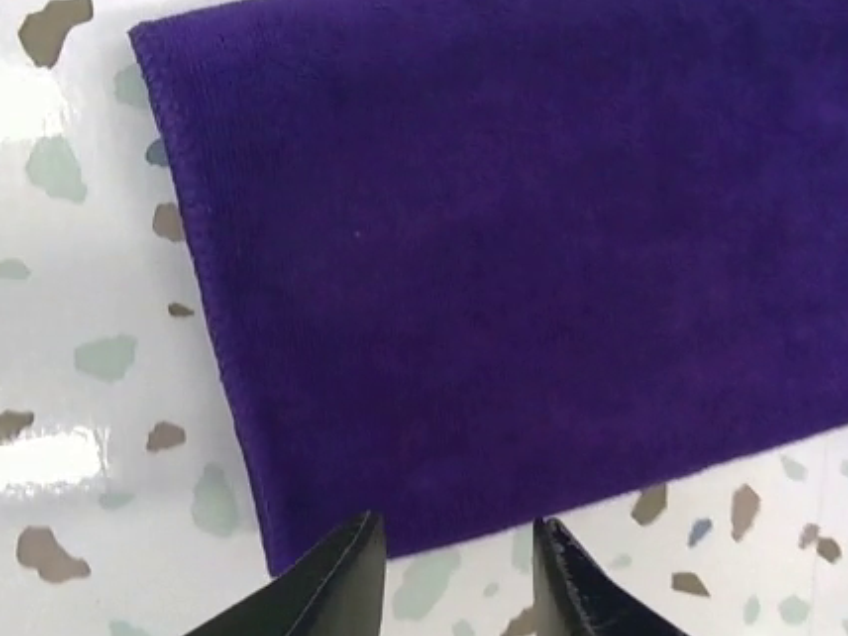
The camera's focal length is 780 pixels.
- How far does the hand need to go straight ahead to be even with the purple towel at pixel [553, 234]?
- About 9.6cm
- Would you need to slide right to line up with the purple towel? (Y/N)
- Y
